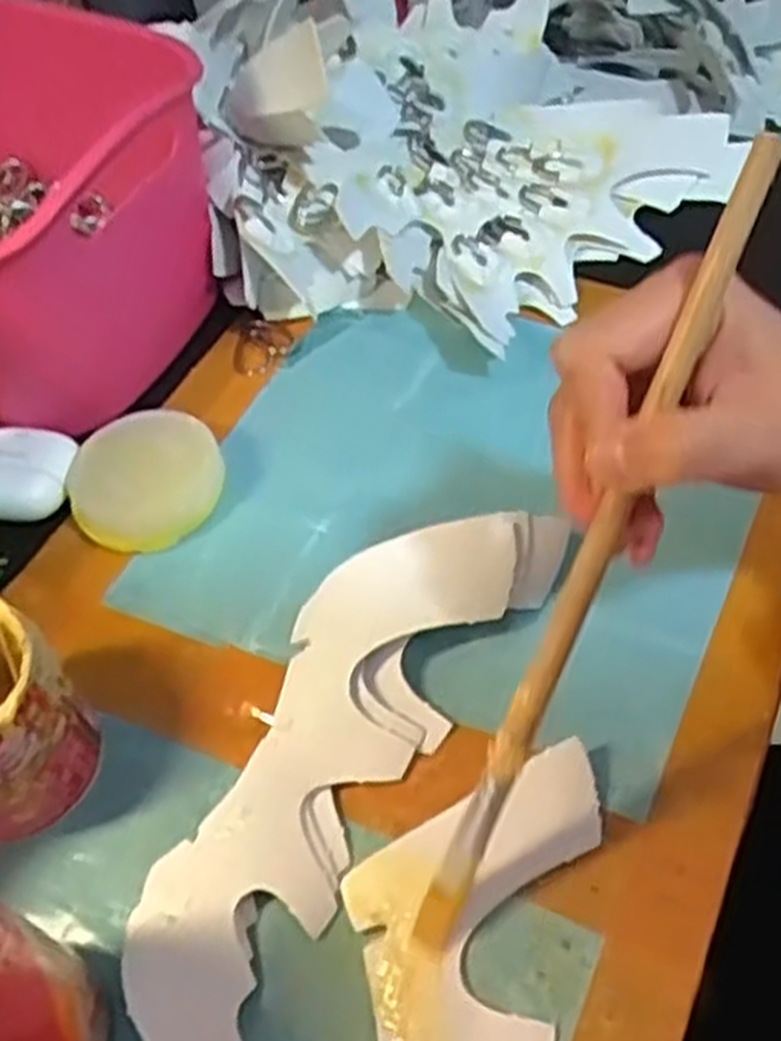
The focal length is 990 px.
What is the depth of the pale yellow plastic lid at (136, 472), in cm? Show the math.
Edge pixels: (66, 480), (225, 480)
True size ≈ 7.3 cm
Size in pixels = 225 - 66 = 159 px
Distance = focal length × true size / size in pixels = 990 × 7.3 / 159 = 45.5 cm
